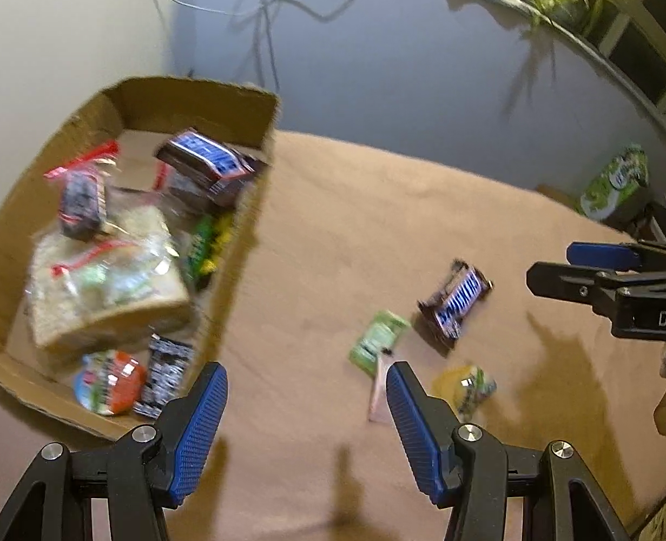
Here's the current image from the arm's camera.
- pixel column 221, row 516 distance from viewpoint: 141mm
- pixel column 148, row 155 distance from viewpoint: 250mm
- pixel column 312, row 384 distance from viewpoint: 195mm
